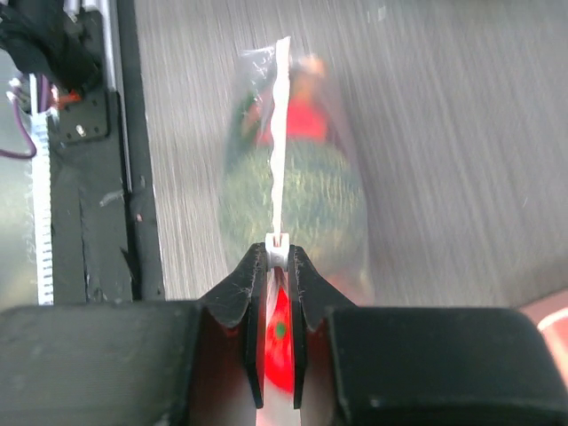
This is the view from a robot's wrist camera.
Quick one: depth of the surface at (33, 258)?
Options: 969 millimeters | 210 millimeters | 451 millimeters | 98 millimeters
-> 451 millimeters
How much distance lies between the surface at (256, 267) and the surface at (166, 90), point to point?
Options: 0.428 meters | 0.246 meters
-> 0.428 meters
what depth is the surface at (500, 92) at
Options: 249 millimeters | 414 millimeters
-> 414 millimeters
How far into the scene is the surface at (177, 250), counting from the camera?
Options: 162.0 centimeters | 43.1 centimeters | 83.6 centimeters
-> 43.1 centimeters
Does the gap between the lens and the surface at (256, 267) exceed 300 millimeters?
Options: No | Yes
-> No
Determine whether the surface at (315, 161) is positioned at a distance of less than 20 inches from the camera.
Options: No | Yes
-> Yes
